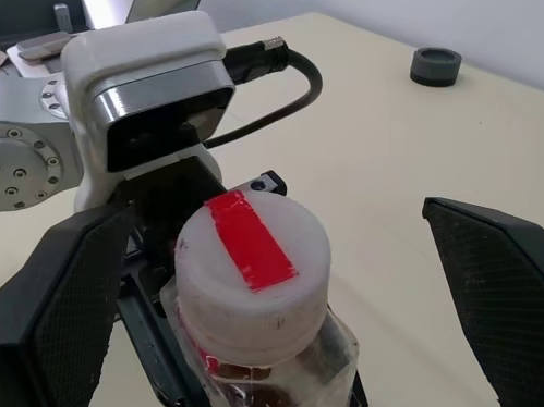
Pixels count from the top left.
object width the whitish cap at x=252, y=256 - 3.9 centimeters
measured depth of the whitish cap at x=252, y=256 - 10.9 centimeters
